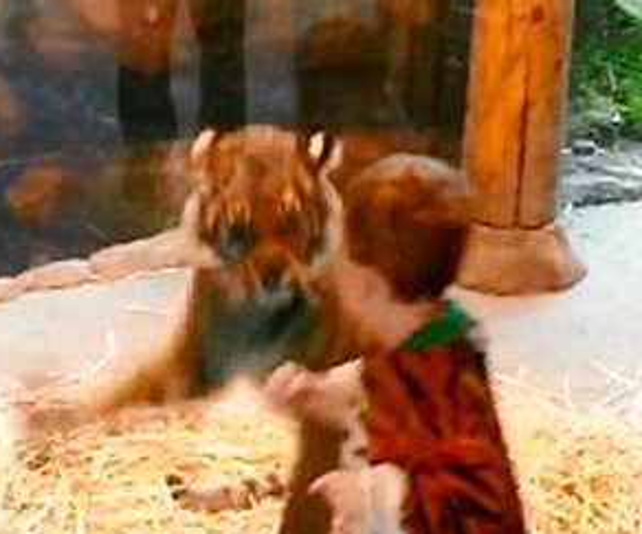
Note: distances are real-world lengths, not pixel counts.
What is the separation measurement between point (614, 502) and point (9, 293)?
41.0 inches

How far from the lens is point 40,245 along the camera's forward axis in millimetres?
2875

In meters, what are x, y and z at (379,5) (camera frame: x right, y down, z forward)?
(0.09, -0.39, 2.68)

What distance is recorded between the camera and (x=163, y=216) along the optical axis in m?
2.61

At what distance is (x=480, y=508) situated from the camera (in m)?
1.47

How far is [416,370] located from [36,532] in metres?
1.11

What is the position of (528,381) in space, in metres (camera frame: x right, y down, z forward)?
(0.31, 0.17, 2.66)

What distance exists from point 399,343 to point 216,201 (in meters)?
0.88

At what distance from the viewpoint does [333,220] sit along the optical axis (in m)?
1.97

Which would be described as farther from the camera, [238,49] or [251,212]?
[238,49]

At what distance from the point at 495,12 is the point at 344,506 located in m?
1.43

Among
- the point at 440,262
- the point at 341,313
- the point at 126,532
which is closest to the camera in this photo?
the point at 440,262

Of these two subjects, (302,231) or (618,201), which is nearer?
(302,231)

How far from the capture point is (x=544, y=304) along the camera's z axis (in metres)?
2.74

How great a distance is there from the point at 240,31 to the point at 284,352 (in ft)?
2.53

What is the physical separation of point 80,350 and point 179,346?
334 millimetres

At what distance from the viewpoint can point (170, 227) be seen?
8.42 ft

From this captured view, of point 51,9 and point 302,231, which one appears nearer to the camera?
point 302,231

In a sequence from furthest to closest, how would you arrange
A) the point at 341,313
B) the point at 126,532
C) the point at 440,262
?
the point at 126,532, the point at 341,313, the point at 440,262

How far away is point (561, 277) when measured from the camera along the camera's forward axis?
2.79 m

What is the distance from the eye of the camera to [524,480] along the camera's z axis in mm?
2482

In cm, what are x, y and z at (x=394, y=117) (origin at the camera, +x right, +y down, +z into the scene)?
(11, -21, 258)

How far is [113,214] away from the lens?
9.03 feet
